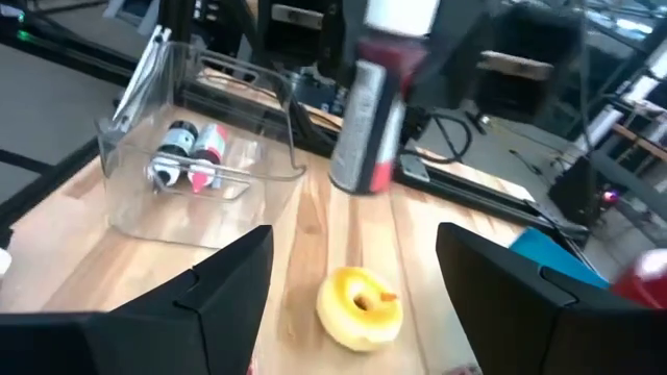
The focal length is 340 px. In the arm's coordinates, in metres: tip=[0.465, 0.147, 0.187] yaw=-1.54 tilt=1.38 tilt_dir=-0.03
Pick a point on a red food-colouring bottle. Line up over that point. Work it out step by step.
Red food-colouring bottle: at (392, 51)
Going straight down, the gripper lands: below the image
Offset right in the image ≈ 0.000 m
Offset up in the image ≈ 0.072 m
Image right, in the arm's axes = (cos(yaw), sin(yaw)) = (cos(-1.54), sin(-1.54)) = (0.031, -1.000)
Image up, in the arm's axes = (-sin(yaw), cos(yaw)) = (1.000, 0.031)
Move = offset right × image right + offset up × image up = 0.000 × (0.031, -1.000) + 0.072 × (1.000, 0.031) = (0.072, 0.002) m
Goal = tip + move = (0.465, 0.147) + (0.072, 0.002) = (0.537, 0.149) m
Length of the move = √(0.072² + 0.002²) = 0.072 m
Lined up before the move (within 0.02 m)? 0.072 ≥ 0.02, so no
